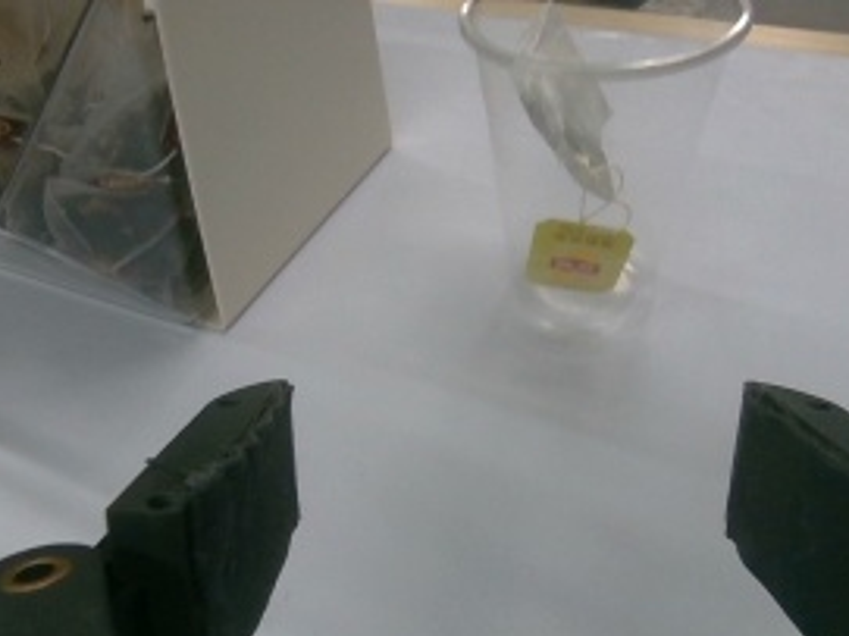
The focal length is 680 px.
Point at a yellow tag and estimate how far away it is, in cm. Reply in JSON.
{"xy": [581, 252], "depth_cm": 19.6}
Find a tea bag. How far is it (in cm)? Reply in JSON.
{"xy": [565, 98], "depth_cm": 15.7}
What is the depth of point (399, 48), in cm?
37.0
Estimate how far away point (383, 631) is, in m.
0.168
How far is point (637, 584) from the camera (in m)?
0.170
